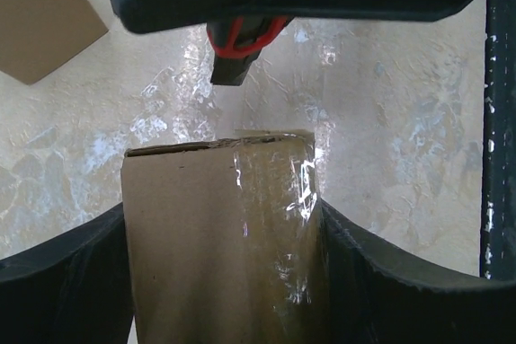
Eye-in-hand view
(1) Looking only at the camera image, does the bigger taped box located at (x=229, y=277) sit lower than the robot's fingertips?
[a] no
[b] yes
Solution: b
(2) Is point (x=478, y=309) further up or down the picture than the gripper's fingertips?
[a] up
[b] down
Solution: b
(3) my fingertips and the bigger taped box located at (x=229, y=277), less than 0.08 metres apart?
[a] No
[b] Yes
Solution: b
